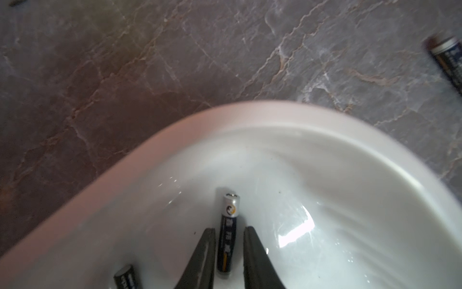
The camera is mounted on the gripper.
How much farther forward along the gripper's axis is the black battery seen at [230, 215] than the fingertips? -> approx. 0.6 cm
